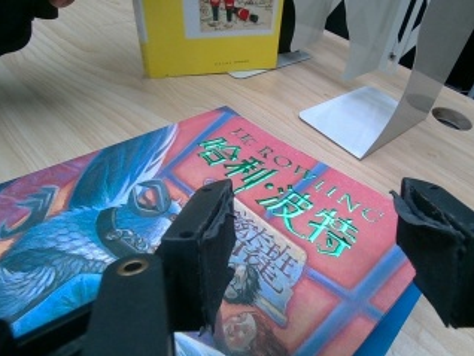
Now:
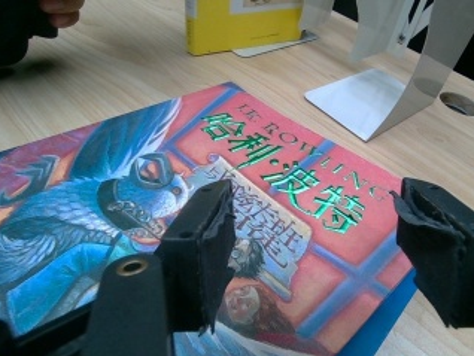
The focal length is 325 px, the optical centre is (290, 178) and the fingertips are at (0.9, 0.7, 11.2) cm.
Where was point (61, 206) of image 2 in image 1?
[61, 236]
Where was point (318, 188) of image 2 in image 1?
[312, 211]
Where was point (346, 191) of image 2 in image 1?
[339, 213]
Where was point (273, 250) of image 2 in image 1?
[269, 276]
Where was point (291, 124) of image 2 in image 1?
[285, 147]
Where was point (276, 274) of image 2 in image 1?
[272, 300]
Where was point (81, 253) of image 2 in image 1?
[80, 284]
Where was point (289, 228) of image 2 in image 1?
[285, 253]
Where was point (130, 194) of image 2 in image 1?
[128, 222]
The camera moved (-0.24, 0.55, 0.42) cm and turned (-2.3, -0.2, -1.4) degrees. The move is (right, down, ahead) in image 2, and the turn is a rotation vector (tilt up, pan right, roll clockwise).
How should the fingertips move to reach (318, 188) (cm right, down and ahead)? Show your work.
Match in image 1: (312, 211)
Lens distortion: small
With the camera's turn undone = (312, 211) rotated by (2.3, 0.2, 1.4) degrees = (312, 198)
Parallax in y = 198 - 188 = 10 px
Pixels from centre = 198 - 178 = 20 px
Depth = (focal length · move down - pixels from centre · move ahead) / parallax = (325 · 0.55 - 20 · 0.42) / 10 = (178.75 - 8.4) / 10 = 170.35 / 10 = 17.0 cm
Right of the camera = (x - centre x) · depth / focal length = (318 - 290) · 17.0 / 325 = 1.5 cm
Down from the camera = (y - centre y) · depth / focal length = (188 - 178) · 17.0 / 325 = 0.5 cm
From the fingertips = (right, down, depth) - fingertips = (1.5, 0.5, 17.0) - (0.9, 0.7, 11.2) = (0.6, -0.2, 5.8) cm
Between the fingers? no
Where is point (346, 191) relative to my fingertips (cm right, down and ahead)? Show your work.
Match in image 1: (339, 213)
Lens distortion: small
With the camera's turn undone = (339, 213) rotated by (2.3, 0.2, 1.4) degrees = (339, 201)
Parallax in y = 201 - 191 = 10 px
Pixels from centre = 201 - 178 = 23 px
Depth = (focal length · move down - pixels from centre · move ahead) / parallax = (325 · 0.55 - 23 · 0.42) / 10 = (178.75 - 9.66) / 10 = 169.09 / 10 = 16.9 cm
Right of the camera = (x - centre x) · depth / focal length = (346 - 290) · 16.9 / 325 = 2.9 cm
Down from the camera = (y - centre y) · depth / focal length = (191 - 178) · 16.9 / 325 = 0.7 cm
From the fingertips = (right, down, depth) - fingertips = (2.9, 0.7, 16.9) - (0.9, 0.7, 11.2) = (2.0, 0.0, 5.7) cm
Between the fingers? no
